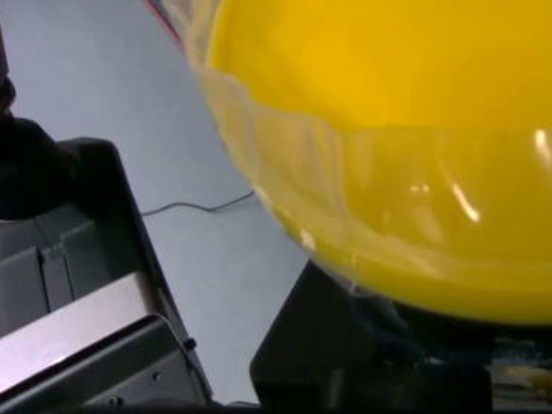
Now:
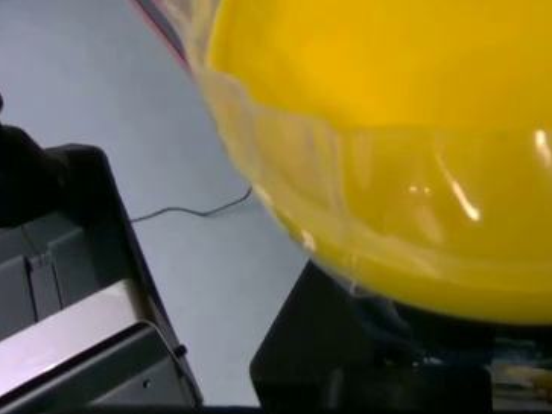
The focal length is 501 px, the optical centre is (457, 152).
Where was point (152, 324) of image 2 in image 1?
[163, 317]
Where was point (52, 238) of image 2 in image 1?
[64, 230]
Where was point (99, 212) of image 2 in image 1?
[110, 205]
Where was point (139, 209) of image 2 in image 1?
[148, 203]
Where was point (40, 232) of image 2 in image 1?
[52, 224]
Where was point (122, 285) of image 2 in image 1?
[133, 278]
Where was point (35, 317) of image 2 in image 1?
[48, 308]
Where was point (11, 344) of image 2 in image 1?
[24, 335]
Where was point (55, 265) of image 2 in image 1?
[67, 257]
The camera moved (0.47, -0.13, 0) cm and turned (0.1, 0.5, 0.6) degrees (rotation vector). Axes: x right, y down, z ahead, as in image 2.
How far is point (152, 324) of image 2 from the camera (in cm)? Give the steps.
Match in image 1: (163, 317)
Lens distortion: small
With the camera's turn undone = (163, 317) rotated by (-0.1, -0.5, -0.6) degrees = (159, 322)
Parallax in x = 159 - 152 = 7 px, too small to triangulate
Estimated depth ≈ 42.8 cm
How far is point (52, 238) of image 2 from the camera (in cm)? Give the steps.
Match in image 1: (64, 230)
Lens distortion: small
With the camera's turn undone = (64, 230) rotated by (-0.1, -0.5, -0.6) degrees = (58, 236)
Parallax in x = 58 - 52 = 6 px, too small to triangulate
Estimated depth ≈ 47.1 cm
